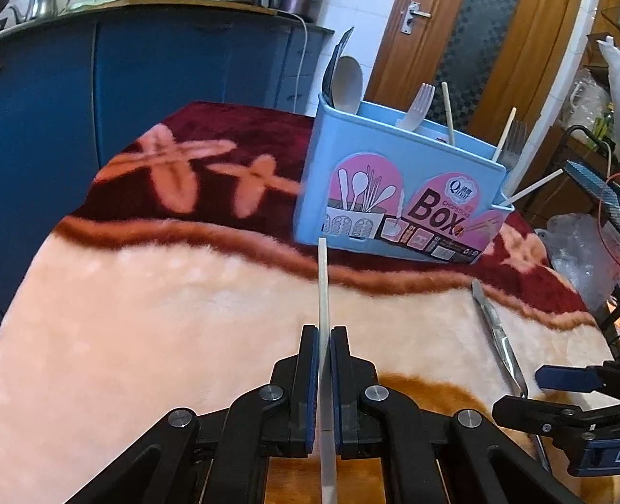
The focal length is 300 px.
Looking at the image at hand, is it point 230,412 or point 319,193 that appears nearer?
point 230,412

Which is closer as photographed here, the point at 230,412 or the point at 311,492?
the point at 230,412

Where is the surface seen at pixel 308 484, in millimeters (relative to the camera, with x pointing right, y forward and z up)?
(-3, 107, -107)

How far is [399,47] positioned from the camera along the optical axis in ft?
3.581

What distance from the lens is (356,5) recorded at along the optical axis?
1093 millimetres

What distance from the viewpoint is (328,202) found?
0.209 m

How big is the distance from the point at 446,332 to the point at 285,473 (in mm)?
143

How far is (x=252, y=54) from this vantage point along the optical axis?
2.768ft

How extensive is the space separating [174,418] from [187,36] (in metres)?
0.817

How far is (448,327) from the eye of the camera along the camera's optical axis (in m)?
0.193

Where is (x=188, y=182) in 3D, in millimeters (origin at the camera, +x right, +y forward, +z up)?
(-114, 255, 64)

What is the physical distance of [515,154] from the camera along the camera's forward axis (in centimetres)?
22.3

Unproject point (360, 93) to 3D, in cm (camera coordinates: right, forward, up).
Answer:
(3.7, 20.0, 12.1)

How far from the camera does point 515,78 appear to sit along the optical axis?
98.3cm

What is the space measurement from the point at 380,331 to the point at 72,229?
0.246m

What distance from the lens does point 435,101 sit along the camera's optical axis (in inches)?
47.64

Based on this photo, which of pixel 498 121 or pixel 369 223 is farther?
pixel 498 121

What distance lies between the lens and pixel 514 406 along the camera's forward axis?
0.116 metres

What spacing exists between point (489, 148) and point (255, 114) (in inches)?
13.34

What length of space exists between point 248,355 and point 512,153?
284 mm

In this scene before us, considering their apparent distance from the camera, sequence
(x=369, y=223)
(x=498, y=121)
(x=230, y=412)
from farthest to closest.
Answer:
(x=498, y=121)
(x=369, y=223)
(x=230, y=412)

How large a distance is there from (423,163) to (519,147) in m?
0.133

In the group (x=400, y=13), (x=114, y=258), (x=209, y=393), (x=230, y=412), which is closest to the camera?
(x=230, y=412)
